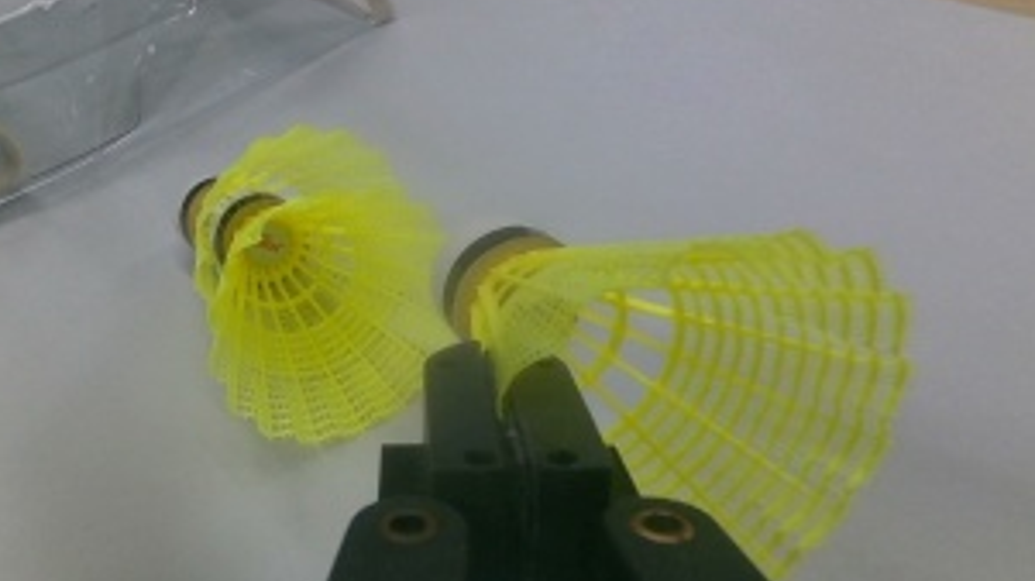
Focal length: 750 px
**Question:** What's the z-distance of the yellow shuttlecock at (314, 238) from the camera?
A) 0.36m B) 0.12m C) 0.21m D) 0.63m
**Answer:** C

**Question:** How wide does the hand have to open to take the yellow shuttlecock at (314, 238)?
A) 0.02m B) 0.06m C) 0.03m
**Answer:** B

